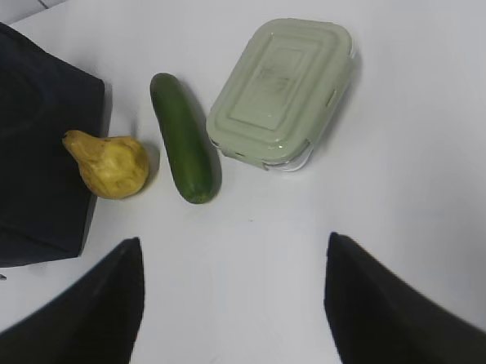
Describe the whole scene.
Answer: A white surface holds a pale green rounded case, a long dark green object like a cucumber and a yellowish-brown object shaped like a pear. A large black object fills part of the left side, next to the pear-shaped one. Two dark, blurry gripper fingers reach in from the bottom of the view.
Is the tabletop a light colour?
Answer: Yes, it's white.
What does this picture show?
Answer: A pear-shaped yellow-brown object, a cucumber-like green object and a pale green case lie on a white surface, with dark gripper fingers at the bottom edge.
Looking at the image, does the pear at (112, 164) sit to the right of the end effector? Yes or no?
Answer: No.
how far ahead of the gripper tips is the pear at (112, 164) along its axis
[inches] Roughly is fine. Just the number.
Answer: 11
